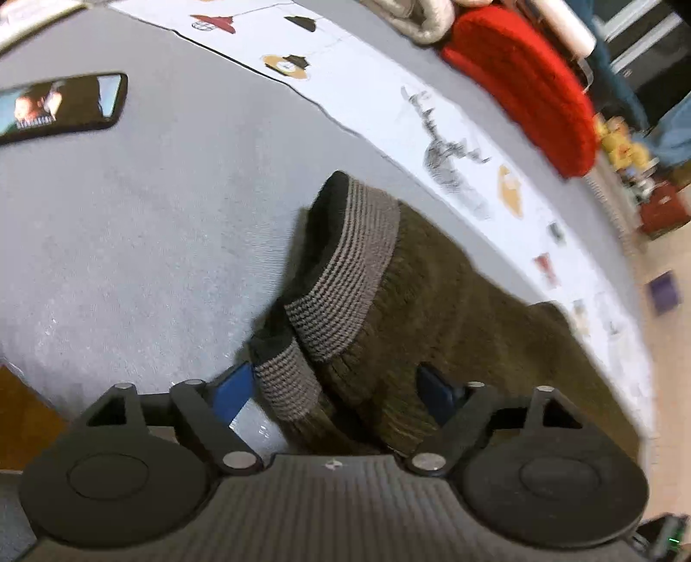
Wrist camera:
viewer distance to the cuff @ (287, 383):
15.8cm
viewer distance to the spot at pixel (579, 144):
64.3cm
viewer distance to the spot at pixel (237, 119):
25.1cm
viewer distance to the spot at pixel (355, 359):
16.5cm
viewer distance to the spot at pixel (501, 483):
4.9cm
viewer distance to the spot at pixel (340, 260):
16.3cm
